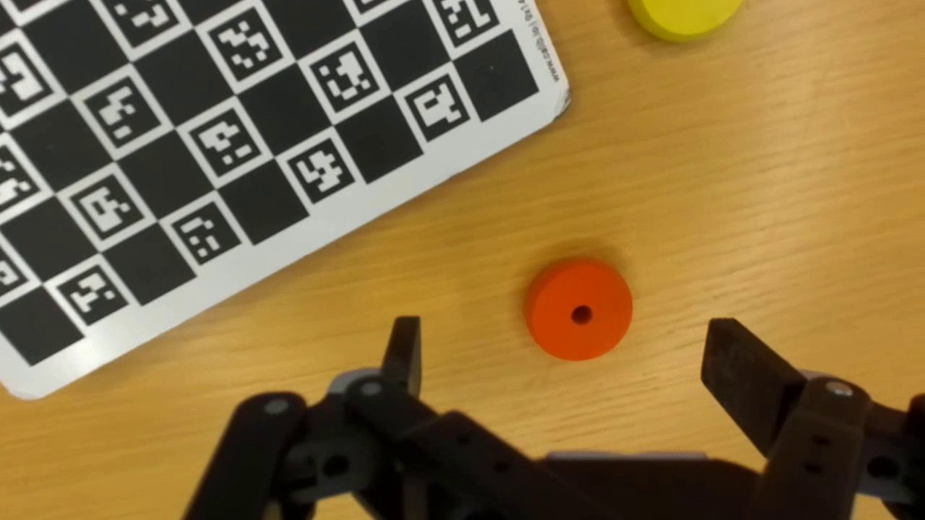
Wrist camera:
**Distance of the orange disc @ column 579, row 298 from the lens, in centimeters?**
18.2 cm

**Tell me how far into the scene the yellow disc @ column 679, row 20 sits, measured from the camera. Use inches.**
6.1 in

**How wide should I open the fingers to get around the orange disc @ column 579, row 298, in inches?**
1.5 in

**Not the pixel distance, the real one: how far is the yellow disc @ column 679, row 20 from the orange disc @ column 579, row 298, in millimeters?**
91 mm

